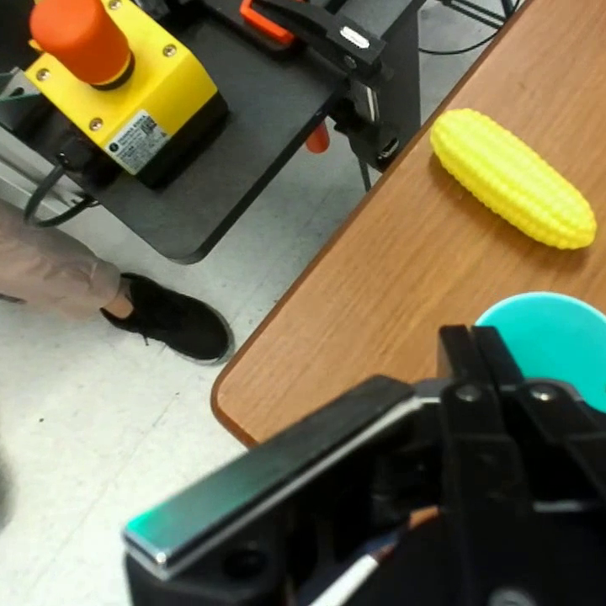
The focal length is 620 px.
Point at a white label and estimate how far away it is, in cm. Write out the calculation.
Location: (136, 144)
Opposite edges: (119, 163), (156, 124)
Size in pixels = sqrt((156 - 119)^2 + (163 - 124)^2) = 54 px
Actual size: about 3.0 cm
Depth = focal length * actual size / size in pixels = 620 * 3.0 / 54 = 34.4 cm
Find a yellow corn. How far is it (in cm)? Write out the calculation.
Location: (488, 158)
Opposite edges: (437, 120), (591, 243)
Size in pixels = sqrt((591 - 437)^2 + (243 - 120)^2) = 197 px
Actual size: about 9.2 cm
Depth = focal length * actual size / size in pixels = 620 * 9.2 / 197 = 29.0 cm
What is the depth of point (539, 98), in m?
0.319
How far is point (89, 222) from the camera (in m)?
1.155
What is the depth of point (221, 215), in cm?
37.6
